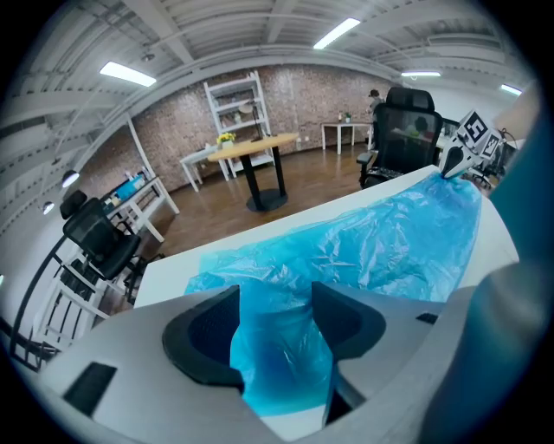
Who's closer to the camera, the surface at (260, 202) or the table at pixel (260, 230)? Answer in a sentence.
=> The table at pixel (260, 230) is in front.
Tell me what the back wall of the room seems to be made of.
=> The back wall appears to be made of brick.
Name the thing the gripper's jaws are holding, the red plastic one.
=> It's blue plastic, not red.
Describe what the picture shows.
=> A gripper holds crinkled blue plastic over a white table in an office with black chairs, a wooden-topped table, white shelves and a brick wall.
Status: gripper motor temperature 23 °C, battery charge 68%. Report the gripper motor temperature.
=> 23 °C
